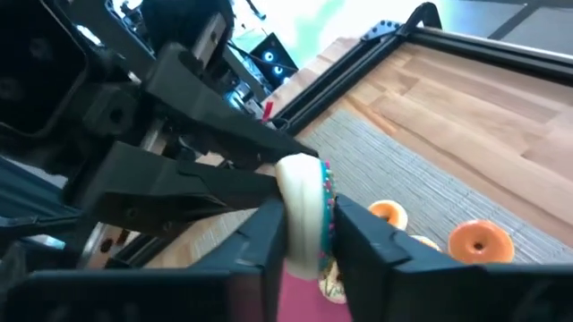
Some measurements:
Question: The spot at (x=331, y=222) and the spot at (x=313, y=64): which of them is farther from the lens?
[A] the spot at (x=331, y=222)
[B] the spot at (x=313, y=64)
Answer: [B] the spot at (x=313, y=64)

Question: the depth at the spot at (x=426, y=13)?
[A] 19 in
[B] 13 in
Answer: [A] 19 in

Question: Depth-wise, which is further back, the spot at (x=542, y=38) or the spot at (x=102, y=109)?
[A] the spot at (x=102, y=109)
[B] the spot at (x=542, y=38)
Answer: [B] the spot at (x=542, y=38)

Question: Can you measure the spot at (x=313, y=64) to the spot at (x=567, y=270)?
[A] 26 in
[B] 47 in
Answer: [A] 26 in

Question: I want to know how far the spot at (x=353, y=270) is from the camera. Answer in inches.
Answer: 3 in.

